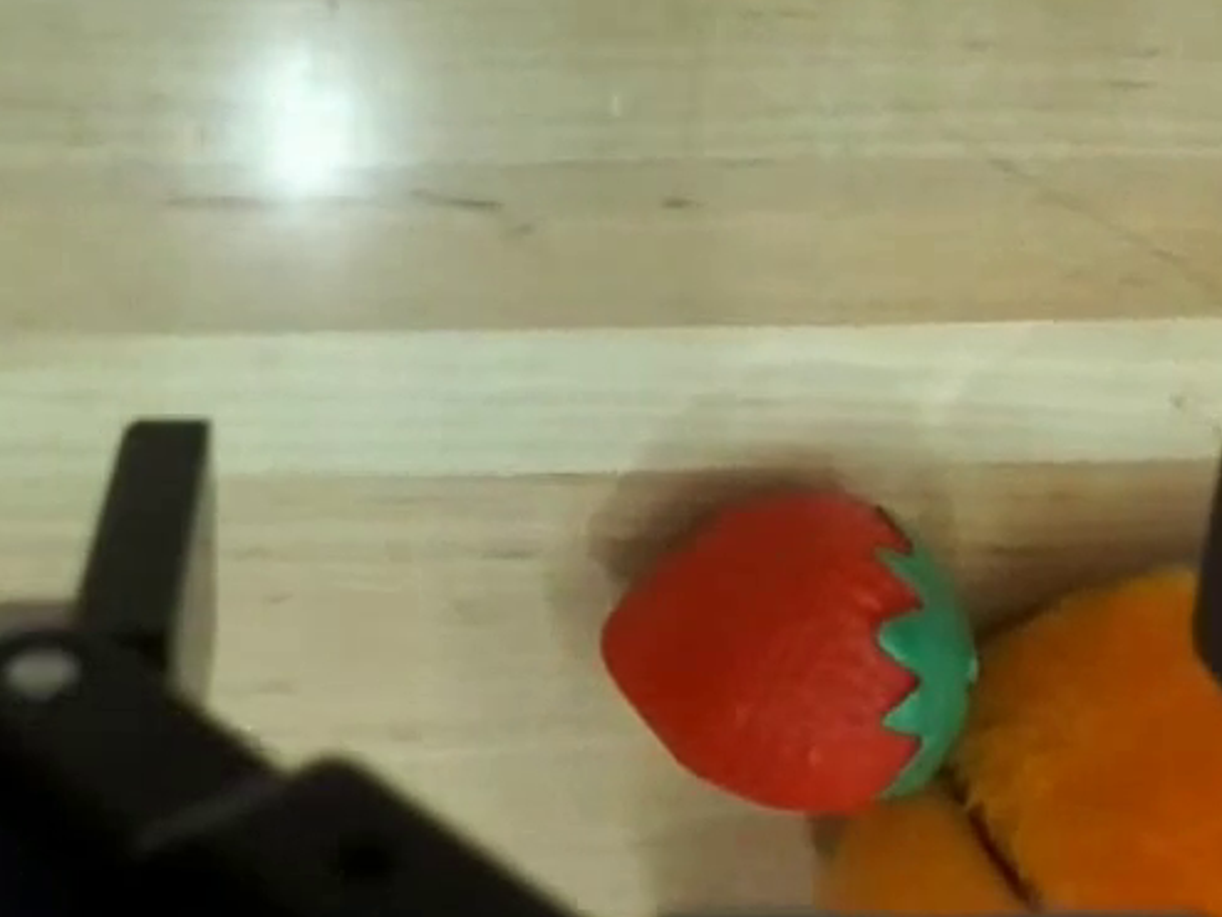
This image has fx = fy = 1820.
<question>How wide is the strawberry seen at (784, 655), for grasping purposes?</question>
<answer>4.7 centimetres</answer>
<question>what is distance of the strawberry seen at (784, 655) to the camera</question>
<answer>24.7 centimetres</answer>
